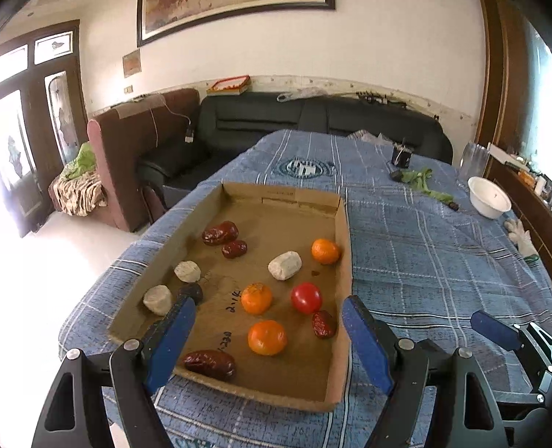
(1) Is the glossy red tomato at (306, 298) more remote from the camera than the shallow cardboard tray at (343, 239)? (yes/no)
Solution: no
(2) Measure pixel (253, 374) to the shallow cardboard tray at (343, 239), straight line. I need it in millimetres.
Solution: I'd say 187 millimetres.
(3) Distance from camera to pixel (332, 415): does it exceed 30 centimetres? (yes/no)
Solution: no
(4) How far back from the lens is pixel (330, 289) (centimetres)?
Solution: I'd estimate 23.9 centimetres.
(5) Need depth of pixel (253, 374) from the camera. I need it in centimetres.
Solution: I'd estimate 15.9 centimetres.
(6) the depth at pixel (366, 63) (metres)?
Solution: Estimated at 1.181 metres.
